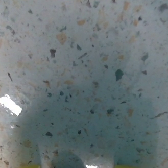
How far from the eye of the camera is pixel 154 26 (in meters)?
0.077

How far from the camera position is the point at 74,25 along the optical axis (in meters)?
0.078

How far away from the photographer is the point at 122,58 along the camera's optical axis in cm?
8.0

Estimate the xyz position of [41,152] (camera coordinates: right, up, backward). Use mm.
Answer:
(-20, -32, -89)

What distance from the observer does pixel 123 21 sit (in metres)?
0.077

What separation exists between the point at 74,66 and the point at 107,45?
1.5 centimetres

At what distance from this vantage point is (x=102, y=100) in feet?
0.274

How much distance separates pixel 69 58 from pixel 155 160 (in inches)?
2.31

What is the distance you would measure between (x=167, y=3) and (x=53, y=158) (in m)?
0.078

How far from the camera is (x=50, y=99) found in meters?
0.084

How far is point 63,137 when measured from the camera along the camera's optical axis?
87 mm

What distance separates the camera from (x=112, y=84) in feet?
0.270

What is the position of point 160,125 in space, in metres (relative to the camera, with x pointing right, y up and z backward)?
(0.032, -0.018, -0.085)

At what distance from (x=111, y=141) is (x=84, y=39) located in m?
0.045

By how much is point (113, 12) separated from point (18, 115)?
57 millimetres

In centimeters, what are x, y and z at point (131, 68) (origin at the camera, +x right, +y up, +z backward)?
(1.9, 0.6, -8.1)

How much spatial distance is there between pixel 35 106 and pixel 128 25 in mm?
50

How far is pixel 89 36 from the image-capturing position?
7.9 cm
